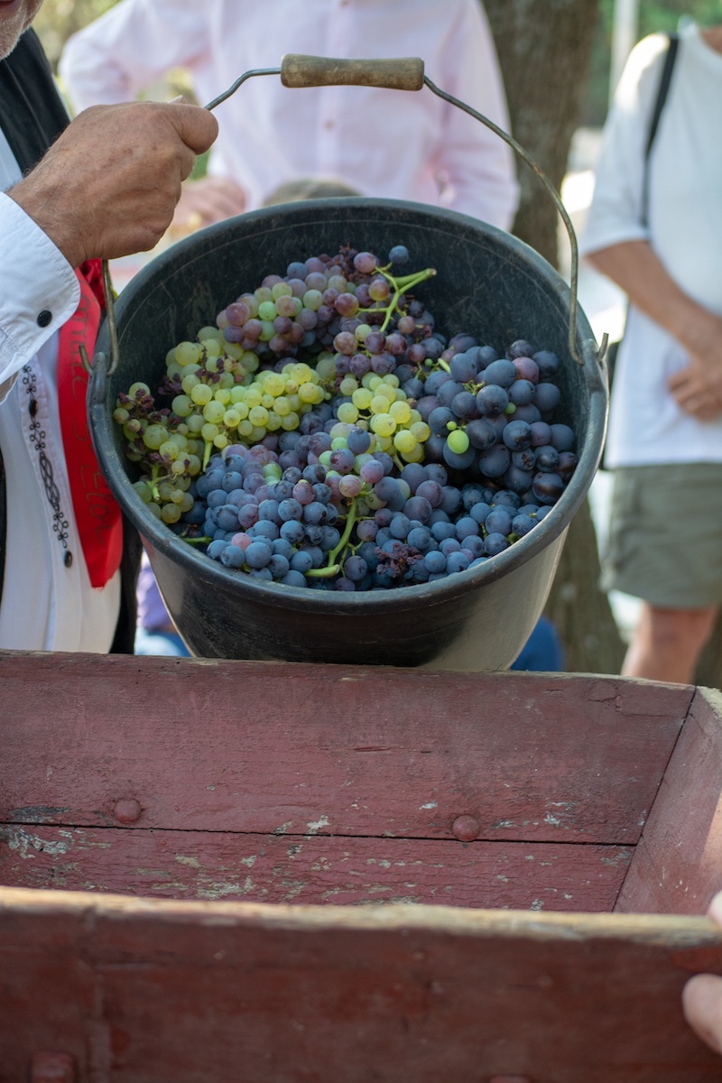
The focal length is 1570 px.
The estimated length of the wooden handle grip is 0.3 feet.
Measured from the camera, the wooden handle grip is 3.4 feet away.
The direct distance between the wooden handle grip at (352,71) and the white shirt sleeve at (624,152) works out to 2.8 feet.
The camera's distance to the white shirt sleeve at (624,152) comes out to 6.0 feet.
